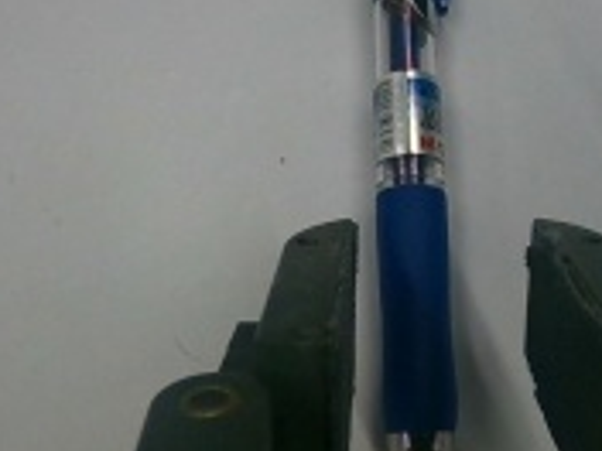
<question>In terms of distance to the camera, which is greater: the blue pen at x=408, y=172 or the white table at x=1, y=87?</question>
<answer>It would be the white table.</answer>
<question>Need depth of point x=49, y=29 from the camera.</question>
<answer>About 15.0cm.</answer>
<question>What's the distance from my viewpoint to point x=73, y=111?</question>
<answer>It's roughly 14.4cm from the lens.</answer>
